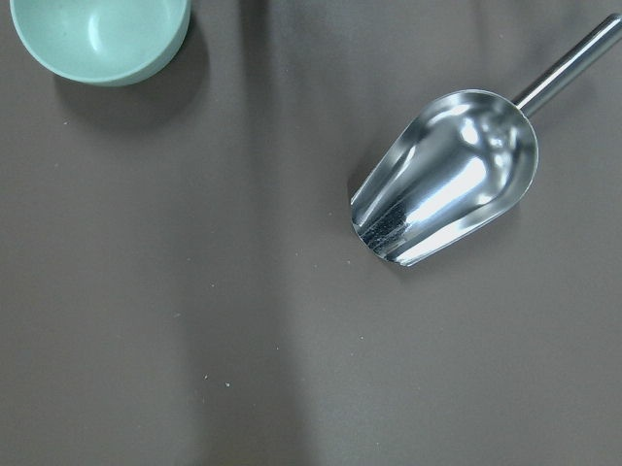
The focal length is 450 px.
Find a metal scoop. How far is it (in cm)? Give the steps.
Pixel: (447, 179)
Edges: (467, 89), (528, 187)
Apparent size = √((528 - 467)² + (187 - 89)²) = 115 px
Actual size ≈ 8.5 cm
Distance from the camera = focal length · actual size / apparent size = 450 · 8.5 / 115 = 33.3 cm
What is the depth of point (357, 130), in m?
0.38
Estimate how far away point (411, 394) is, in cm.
37.0
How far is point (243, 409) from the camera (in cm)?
37.6
